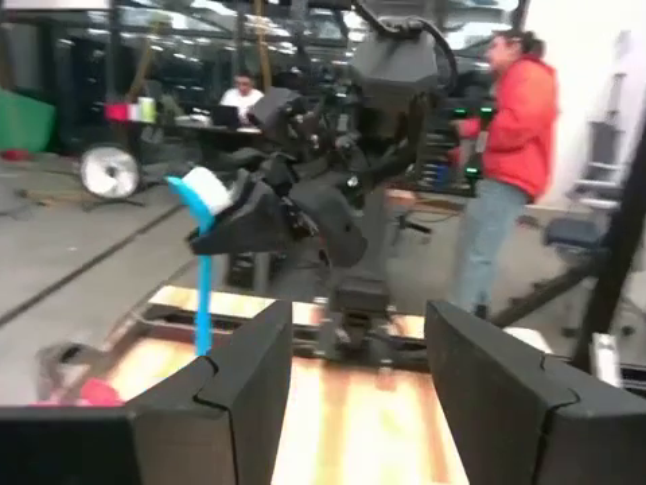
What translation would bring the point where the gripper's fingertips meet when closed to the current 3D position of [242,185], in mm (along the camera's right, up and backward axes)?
(-75, 67, -246)

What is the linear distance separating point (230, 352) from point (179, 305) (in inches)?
30.88

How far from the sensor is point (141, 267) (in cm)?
289.7

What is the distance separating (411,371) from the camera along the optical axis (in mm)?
696

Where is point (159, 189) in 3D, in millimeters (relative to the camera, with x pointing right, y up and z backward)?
(-1717, 558, -4561)

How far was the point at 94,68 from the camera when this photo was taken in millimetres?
4525

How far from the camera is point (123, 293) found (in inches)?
101.42

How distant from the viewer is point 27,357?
6.447 ft

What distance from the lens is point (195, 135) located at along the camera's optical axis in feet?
14.007

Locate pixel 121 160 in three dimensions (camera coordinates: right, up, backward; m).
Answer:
(-1.830, 0.740, -3.943)

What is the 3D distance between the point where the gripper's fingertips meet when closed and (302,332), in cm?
65.5

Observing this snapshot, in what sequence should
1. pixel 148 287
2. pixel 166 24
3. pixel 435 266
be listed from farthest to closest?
pixel 166 24, pixel 435 266, pixel 148 287

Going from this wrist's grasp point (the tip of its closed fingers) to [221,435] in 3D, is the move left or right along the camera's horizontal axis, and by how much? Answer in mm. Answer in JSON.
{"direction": "left", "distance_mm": 23}

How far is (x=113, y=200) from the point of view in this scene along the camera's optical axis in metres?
4.003

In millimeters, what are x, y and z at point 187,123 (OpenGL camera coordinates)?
(-1239, 1090, -3984)

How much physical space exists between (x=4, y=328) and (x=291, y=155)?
2.440 meters

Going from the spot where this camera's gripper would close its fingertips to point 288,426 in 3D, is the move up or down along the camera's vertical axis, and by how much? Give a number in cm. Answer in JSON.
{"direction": "down", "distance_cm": 21.9}

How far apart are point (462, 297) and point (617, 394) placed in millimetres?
2461

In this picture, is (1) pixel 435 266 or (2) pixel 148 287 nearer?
(2) pixel 148 287

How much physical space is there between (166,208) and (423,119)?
4077 mm

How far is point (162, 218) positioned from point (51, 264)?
1.105 meters

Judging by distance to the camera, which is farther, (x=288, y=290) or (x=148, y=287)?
(x=148, y=287)

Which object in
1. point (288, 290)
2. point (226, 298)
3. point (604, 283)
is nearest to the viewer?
point (604, 283)

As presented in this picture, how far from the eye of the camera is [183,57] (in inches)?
170.82

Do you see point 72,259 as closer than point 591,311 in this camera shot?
No

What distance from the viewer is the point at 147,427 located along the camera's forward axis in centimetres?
3.6

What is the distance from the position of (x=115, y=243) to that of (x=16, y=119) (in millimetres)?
2613
